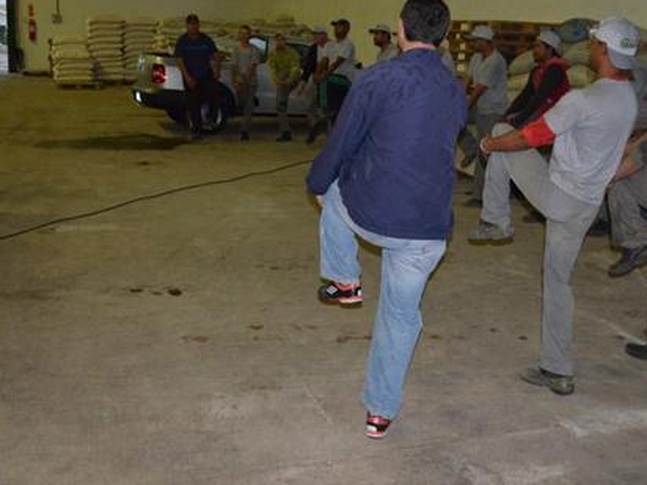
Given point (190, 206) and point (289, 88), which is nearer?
point (190, 206)

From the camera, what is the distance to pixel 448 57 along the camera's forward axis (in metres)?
8.27

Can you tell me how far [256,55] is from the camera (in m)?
12.0

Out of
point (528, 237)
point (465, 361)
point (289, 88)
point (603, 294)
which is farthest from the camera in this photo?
point (289, 88)

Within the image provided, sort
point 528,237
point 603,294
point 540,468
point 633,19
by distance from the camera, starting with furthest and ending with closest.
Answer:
point 633,19
point 528,237
point 603,294
point 540,468

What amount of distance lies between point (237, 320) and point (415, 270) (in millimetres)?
1925

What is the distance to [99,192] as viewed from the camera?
808cm

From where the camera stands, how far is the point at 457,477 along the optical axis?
3.15 metres

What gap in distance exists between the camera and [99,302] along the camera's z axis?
502cm

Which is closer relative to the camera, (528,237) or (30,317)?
(30,317)

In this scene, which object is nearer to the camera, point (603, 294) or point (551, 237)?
point (551, 237)

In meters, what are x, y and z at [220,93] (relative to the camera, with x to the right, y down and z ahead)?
(-1.64, -2.38, 12.22)

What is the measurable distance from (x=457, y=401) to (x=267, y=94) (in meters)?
9.66

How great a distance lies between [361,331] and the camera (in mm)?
4672

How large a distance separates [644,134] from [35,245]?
4.55m

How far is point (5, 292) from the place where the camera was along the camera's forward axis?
5.11m

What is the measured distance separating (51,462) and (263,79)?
10157 millimetres

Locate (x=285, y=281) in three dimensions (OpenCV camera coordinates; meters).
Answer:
(-0.28, 0.28, 5.54)

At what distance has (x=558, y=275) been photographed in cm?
376

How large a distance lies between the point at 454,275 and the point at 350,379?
6.51ft

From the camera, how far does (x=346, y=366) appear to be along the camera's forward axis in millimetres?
4182

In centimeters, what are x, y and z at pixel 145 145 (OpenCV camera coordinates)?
(-259, -142, 1119)

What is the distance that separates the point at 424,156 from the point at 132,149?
8.40 m
